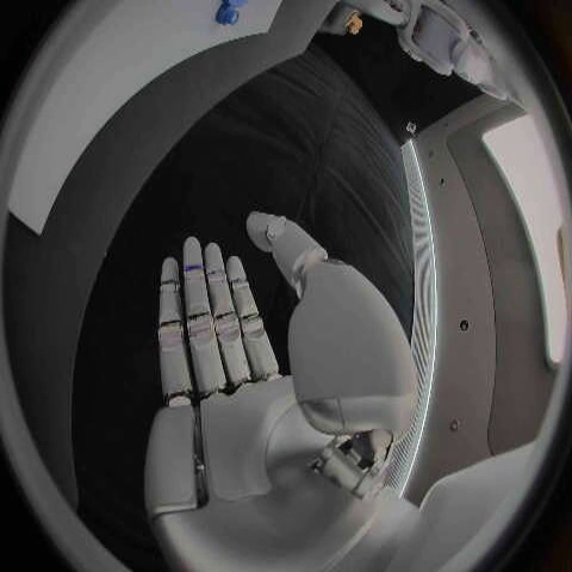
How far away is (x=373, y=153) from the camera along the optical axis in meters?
1.315

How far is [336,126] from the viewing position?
3.402 feet

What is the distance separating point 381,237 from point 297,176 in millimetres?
812

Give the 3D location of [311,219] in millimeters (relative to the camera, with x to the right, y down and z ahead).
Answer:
(151, -258, 764)

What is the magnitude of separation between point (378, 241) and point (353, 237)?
1.081ft

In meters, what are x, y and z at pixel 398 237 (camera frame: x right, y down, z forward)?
(1.135, -0.365, 1.288)

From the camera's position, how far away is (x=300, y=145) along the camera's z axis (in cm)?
79.4

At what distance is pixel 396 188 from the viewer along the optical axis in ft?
4.850

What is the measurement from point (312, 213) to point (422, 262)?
5.120 feet

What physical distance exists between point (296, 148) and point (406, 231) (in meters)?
1.493

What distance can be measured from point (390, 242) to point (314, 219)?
2.837ft

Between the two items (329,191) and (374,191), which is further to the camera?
(374,191)

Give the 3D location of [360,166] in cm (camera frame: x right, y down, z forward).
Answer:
(66.3, -79.5, 111.2)

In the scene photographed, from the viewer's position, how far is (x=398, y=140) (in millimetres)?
2117

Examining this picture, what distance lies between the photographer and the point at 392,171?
1538 millimetres

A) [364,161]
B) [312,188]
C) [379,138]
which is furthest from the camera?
[379,138]

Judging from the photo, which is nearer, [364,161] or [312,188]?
[312,188]

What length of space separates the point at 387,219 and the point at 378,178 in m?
0.362

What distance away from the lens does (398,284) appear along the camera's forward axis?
1.164 metres

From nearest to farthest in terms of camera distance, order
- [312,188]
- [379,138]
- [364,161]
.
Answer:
[312,188], [364,161], [379,138]

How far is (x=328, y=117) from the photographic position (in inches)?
39.49

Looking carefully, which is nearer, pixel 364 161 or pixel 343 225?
pixel 343 225

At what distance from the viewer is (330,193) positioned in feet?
2.845
